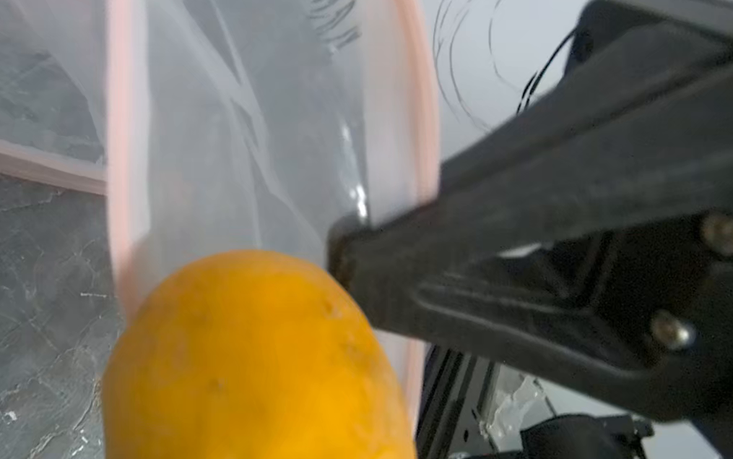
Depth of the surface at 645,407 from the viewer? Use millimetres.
115 mm.
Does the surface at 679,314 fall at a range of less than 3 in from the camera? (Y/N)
N.
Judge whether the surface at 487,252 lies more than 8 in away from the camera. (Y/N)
N.
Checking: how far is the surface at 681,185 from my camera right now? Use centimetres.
8.8 cm.
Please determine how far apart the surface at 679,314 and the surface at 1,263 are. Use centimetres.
25.2 cm.
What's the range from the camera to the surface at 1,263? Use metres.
0.202 m.
